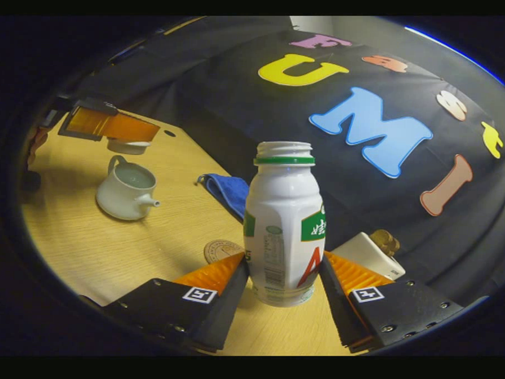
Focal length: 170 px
Q: Determine the physical width of the white plastic bottle. Give it in millimeters.
A: 56 millimeters
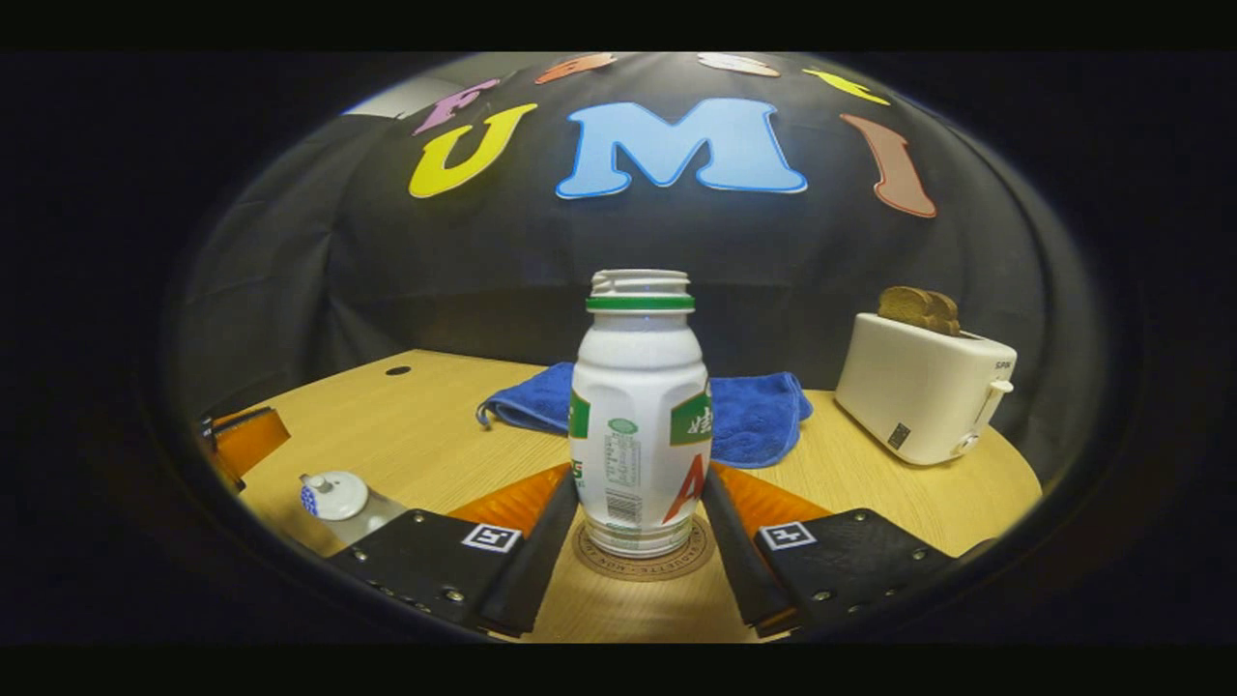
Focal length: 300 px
Q: Determine the physical width of the bottle at <642, 397>. Give it in millimeters.
A: 56 millimeters
